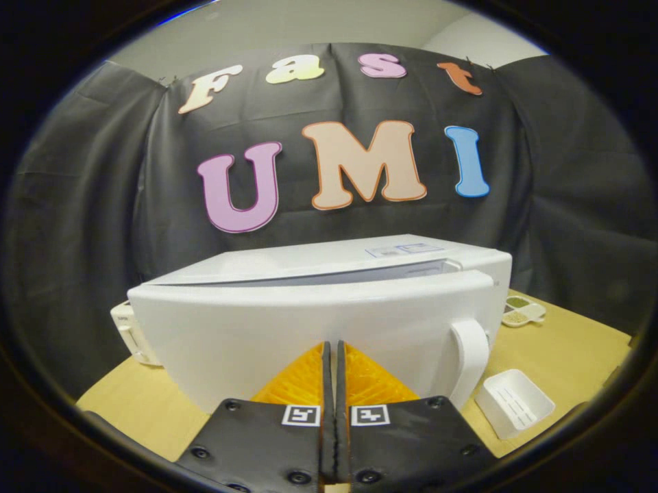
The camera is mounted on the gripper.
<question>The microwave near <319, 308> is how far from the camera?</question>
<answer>~13.9 cm.</answer>
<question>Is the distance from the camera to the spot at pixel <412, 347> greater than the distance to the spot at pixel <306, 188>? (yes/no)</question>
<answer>No.</answer>
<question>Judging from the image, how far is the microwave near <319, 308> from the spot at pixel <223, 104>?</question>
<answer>~94.0 cm.</answer>
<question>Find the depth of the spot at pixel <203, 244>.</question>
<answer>~70.4 cm.</answer>
